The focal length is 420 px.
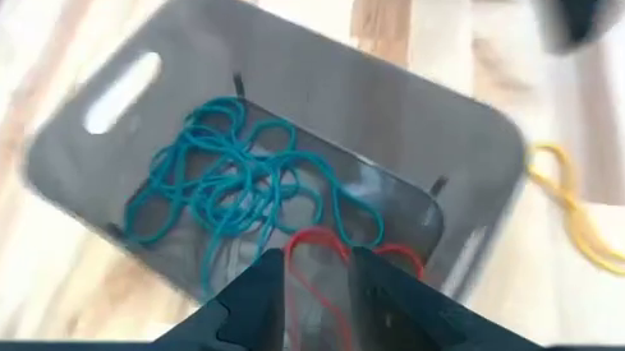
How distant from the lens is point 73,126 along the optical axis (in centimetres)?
19.9

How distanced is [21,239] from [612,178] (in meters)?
0.359

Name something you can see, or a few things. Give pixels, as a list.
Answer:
- red band (311, 285)

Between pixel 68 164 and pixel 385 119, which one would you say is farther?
pixel 385 119

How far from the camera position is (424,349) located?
0.065 metres

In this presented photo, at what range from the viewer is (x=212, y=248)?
0.239 m

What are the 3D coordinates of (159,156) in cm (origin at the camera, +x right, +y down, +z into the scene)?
(-10.1, -1.2, 26.5)

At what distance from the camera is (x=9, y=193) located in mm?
260

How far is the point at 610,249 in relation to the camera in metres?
0.232

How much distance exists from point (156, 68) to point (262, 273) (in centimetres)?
18.6

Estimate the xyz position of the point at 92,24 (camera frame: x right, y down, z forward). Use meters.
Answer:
(-0.176, -0.121, 0.323)

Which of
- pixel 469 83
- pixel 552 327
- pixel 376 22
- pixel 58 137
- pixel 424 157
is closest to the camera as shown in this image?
pixel 58 137

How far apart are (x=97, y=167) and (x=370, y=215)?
6.33 inches

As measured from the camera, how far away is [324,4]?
0.319m

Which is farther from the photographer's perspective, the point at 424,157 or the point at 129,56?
the point at 424,157

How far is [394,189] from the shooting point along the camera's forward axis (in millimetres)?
251

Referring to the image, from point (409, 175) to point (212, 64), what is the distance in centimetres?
14.0

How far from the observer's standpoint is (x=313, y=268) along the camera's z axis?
232 millimetres
